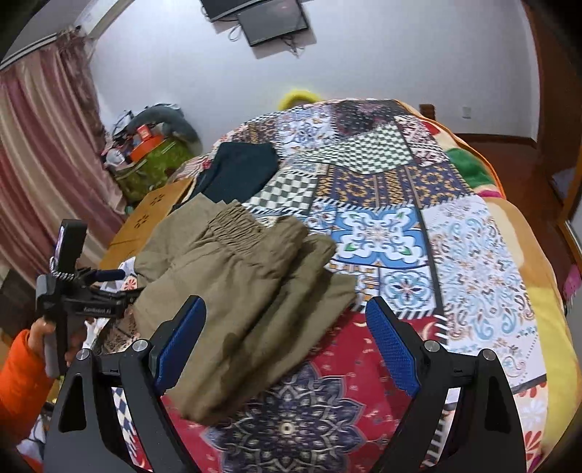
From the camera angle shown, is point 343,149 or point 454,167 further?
point 343,149

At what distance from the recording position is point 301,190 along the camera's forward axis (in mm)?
400

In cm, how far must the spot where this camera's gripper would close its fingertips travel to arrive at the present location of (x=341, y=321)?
9.7

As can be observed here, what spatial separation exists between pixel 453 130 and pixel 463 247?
170.0 cm

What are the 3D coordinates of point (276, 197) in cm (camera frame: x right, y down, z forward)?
(-1.2, -7.7, 39.0)

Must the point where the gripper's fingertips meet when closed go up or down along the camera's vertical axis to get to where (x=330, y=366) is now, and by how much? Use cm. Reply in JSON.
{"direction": "down", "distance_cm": 6.9}

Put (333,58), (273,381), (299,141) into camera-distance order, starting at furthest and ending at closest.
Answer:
(333,58)
(299,141)
(273,381)

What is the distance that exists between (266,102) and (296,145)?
0.987 meters

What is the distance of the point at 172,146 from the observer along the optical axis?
1.513 meters

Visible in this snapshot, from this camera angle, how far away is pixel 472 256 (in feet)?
0.617

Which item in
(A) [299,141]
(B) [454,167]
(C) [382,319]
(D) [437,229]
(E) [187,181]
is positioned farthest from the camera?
(E) [187,181]

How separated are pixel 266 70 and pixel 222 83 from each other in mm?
338

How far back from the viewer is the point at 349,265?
265 mm

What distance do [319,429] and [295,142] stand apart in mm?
725

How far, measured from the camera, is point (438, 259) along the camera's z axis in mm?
222

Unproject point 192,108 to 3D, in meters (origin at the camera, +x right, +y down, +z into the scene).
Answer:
(-0.722, -1.050, 1.449)

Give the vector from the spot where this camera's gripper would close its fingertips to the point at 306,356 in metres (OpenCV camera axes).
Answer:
(0.018, 0.060, 0.043)

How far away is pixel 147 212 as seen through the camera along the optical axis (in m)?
0.818

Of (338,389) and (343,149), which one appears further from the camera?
(343,149)

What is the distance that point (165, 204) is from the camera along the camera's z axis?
2.599 feet

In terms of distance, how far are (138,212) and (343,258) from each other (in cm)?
94.2

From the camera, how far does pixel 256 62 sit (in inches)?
45.31

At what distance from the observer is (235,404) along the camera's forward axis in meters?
0.129

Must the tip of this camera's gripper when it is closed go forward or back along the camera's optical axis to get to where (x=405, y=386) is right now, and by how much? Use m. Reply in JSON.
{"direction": "back", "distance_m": 0.069}

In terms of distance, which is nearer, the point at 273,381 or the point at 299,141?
the point at 273,381

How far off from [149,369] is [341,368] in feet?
0.506

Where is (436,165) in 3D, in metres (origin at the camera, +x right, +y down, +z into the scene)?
(0.293, -0.145, 0.340)
